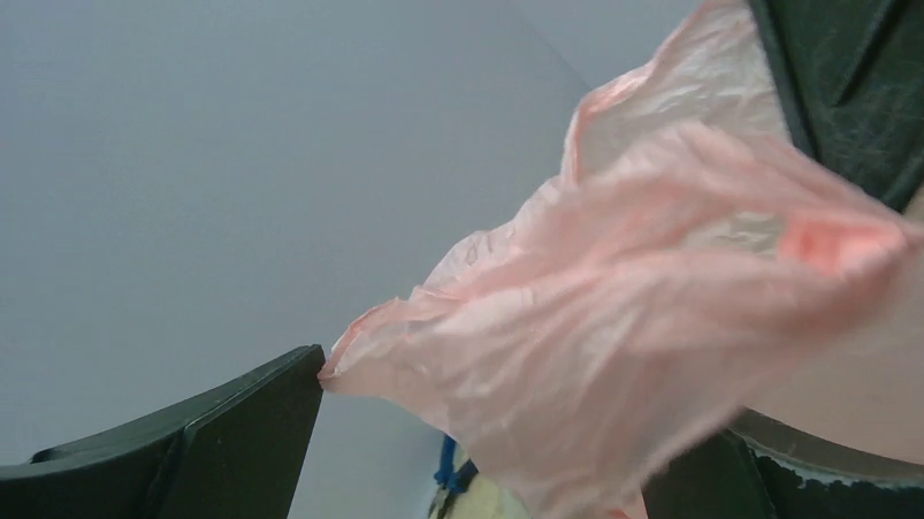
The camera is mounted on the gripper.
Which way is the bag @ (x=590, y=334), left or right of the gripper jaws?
Right.
